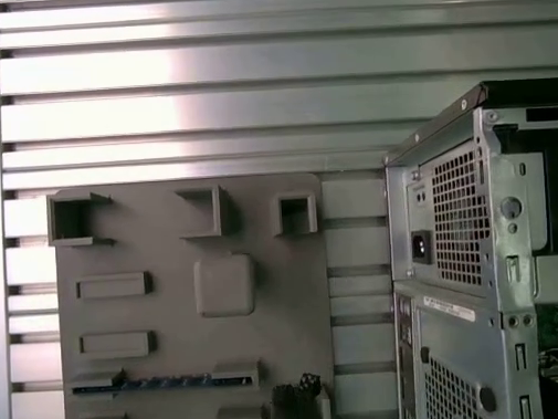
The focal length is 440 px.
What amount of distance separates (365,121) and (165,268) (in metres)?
0.203

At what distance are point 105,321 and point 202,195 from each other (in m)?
0.130

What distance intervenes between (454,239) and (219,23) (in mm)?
257

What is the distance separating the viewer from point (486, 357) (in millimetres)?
201

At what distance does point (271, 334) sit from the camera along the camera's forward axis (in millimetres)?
346

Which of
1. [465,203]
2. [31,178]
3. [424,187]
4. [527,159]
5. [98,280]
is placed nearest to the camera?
[527,159]

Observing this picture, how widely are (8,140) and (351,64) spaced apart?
0.294 m

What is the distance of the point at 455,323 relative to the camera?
0.772ft

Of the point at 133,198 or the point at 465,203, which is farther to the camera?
the point at 133,198

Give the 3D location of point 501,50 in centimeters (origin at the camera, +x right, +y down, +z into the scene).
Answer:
(18.7, -13.4, 37.9)

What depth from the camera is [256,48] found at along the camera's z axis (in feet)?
1.219

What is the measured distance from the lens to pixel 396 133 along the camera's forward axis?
36.9cm

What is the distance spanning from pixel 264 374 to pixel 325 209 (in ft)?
0.465

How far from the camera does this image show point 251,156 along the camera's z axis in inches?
14.33

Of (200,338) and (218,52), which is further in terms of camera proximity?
(218,52)

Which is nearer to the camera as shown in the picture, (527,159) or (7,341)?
(527,159)

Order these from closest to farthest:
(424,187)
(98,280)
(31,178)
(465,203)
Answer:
(465,203), (424,187), (98,280), (31,178)

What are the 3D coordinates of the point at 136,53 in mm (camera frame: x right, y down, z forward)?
(-120, -131, 369)

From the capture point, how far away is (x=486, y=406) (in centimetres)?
20.1

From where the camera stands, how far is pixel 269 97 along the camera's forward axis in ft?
1.209

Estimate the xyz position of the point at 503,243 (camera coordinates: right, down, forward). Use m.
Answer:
(0.097, 0.015, 0.192)

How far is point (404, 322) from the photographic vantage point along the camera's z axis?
32.7 cm

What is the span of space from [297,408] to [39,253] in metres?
0.296
